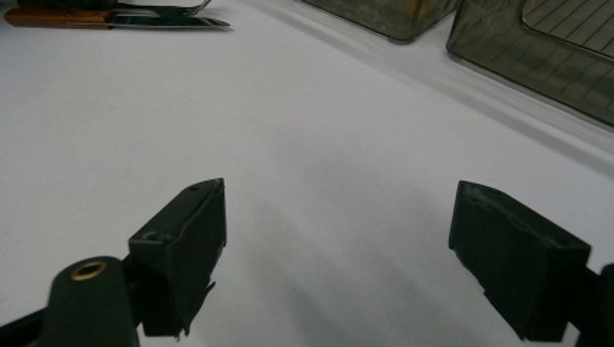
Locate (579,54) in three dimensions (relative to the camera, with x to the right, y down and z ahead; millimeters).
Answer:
(130, -57, 149)

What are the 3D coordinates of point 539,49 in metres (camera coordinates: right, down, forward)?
(0.120, -0.064, 0.161)

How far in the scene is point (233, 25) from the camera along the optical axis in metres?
0.248

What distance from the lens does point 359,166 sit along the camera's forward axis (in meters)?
0.155

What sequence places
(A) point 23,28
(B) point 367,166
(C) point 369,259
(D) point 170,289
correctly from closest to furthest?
(D) point 170,289, (C) point 369,259, (B) point 367,166, (A) point 23,28

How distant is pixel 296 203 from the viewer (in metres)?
0.146

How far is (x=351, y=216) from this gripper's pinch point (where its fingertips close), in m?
0.031

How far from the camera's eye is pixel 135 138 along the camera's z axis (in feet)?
0.592

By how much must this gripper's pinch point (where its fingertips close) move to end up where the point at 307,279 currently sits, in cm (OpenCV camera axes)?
(-0.8, 3.5, 1.2)

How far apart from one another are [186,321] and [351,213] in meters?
0.086

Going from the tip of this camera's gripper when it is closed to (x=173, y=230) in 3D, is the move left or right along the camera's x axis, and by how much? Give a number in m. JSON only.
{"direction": "left", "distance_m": 0.037}

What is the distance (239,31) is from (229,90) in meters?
0.072

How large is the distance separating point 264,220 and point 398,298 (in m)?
0.064

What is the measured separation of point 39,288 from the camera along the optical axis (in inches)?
5.15

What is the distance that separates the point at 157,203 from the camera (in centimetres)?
15.2

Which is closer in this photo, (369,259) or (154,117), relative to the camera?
(369,259)

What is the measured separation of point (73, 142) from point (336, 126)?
0.504ft

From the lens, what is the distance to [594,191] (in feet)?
0.446

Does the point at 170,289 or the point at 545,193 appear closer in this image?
the point at 170,289

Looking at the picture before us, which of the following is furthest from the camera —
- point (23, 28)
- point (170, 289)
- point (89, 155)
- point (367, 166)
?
point (23, 28)

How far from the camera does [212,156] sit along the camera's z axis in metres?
0.167

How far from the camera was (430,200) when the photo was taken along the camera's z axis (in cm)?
14.1

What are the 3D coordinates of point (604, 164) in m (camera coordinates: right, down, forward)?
(0.137, -0.004, 0.144)

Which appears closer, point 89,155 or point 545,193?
point 545,193

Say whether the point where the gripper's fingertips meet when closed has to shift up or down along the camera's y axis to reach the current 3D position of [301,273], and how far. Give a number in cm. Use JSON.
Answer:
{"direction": "down", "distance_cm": 3.3}

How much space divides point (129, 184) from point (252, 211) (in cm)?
6.9

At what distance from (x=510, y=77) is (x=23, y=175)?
0.277 meters
